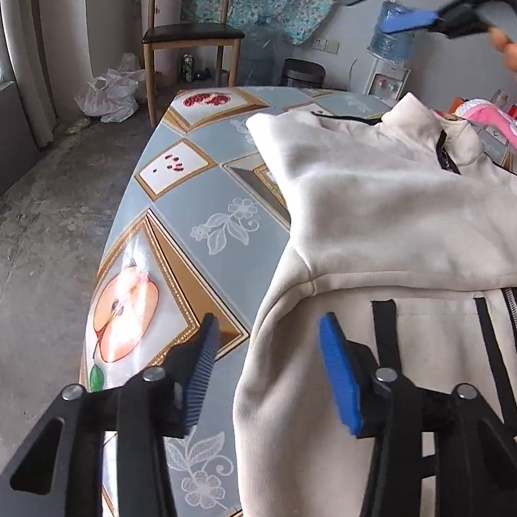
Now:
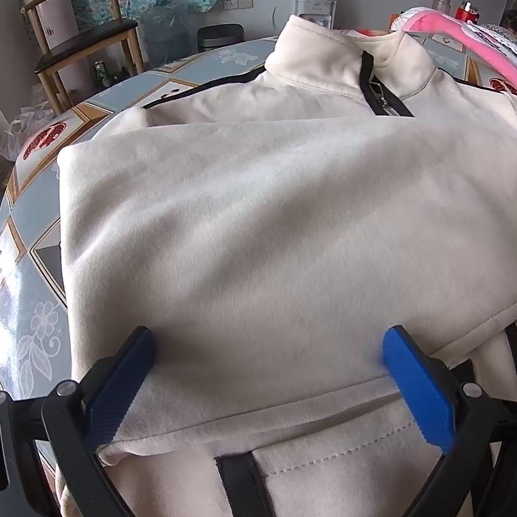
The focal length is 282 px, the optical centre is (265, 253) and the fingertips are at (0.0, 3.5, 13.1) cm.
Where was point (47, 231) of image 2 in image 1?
[239, 159]
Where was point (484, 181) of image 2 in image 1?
[498, 222]
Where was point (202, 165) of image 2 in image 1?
[359, 162]
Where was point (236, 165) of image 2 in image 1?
[378, 169]
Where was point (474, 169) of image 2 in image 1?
[493, 214]
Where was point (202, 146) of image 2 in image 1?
[358, 152]
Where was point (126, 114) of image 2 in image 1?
[299, 113]
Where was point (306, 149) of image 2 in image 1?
[413, 174]
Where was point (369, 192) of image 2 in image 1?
[440, 204]
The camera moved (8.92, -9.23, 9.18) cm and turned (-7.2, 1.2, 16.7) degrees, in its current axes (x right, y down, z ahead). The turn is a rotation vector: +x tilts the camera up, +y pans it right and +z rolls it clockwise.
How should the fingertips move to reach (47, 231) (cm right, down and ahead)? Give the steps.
Match in image 1: (239, 159)
Lens distortion: too large to triangulate
Depth ≈ 14.8 cm
Right of the camera ≈ -14.7 cm
Down from the camera ≈ -1.4 cm
Offset = (right, down, depth) − fingertips = (-14.7, -1.4, 14.8) − (0.0, 3.5, 13.1) = (-14.7, -4.9, 1.7) cm
Is that point where the fingertips would close? no
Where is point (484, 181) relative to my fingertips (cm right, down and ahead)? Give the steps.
Match in image 1: (498, 222)
Lens distortion: too large to triangulate
Depth ≈ 14.7 cm
Right of the camera ≈ 15.3 cm
Down from the camera ≈ -5.0 cm
Offset = (right, down, depth) − fingertips = (15.3, -5.0, 14.7) − (0.0, 3.5, 13.1) = (15.3, -8.5, 1.6) cm
Is that point where the fingertips would close? no
